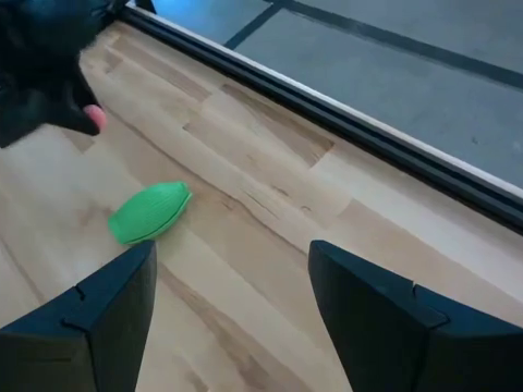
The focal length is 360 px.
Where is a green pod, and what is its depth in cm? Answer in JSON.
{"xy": [148, 213], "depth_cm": 35.6}
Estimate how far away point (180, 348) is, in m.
0.318
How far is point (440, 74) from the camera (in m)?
1.476
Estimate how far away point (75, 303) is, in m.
0.066
